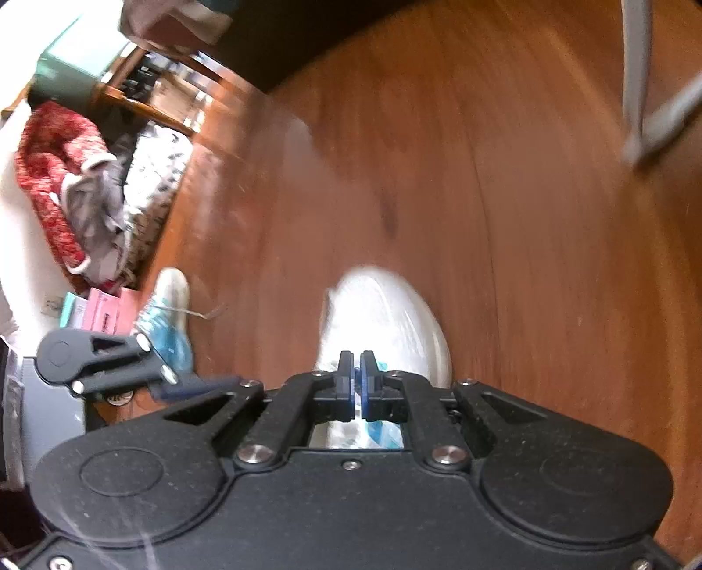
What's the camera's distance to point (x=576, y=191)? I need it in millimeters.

Point (x=576, y=191) is at a depth of 229 millimeters.

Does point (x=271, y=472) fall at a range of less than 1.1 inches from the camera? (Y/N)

N

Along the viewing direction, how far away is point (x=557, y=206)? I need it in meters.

Point (x=557, y=206) lies at roughly 0.238 meters from the camera.

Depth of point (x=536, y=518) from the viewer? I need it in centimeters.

The range from the camera to point (x=536, y=518) is 3.4 centimeters.

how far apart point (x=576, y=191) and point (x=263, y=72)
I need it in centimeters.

The direct distance between point (x=576, y=191) and point (x=263, y=72) works out to 67.3 centimeters.

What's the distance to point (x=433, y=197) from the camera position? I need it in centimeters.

From the lens, point (x=433, y=197) is about 32.0 centimeters away.

